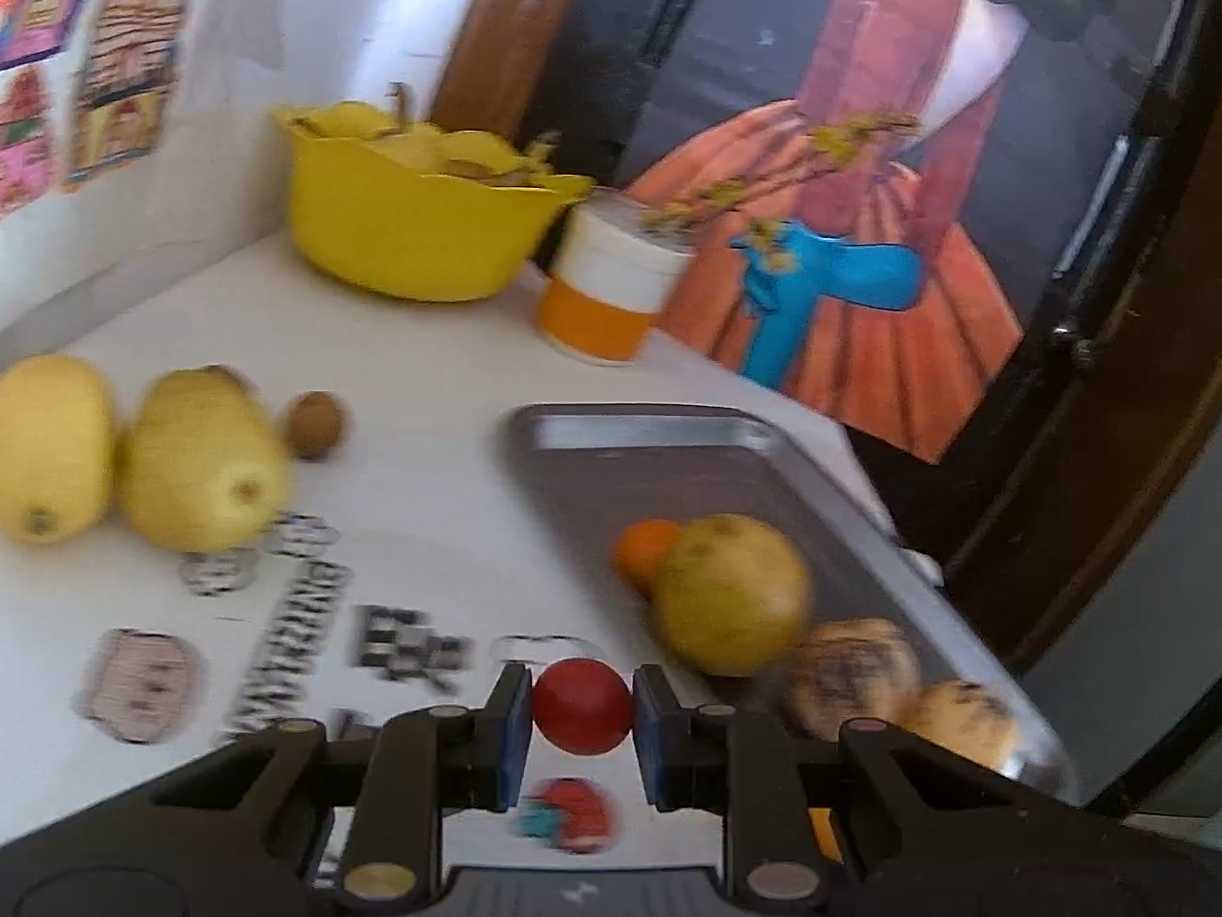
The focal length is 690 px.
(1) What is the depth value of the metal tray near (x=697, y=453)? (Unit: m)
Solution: 0.385
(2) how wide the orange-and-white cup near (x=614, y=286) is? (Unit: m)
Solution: 0.078
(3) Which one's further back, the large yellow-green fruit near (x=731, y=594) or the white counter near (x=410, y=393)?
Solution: white counter
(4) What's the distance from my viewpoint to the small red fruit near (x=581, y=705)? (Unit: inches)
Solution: 5.1
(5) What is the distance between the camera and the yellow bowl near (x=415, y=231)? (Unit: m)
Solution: 0.352
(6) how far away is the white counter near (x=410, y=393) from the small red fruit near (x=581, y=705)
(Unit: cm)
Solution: 23.7
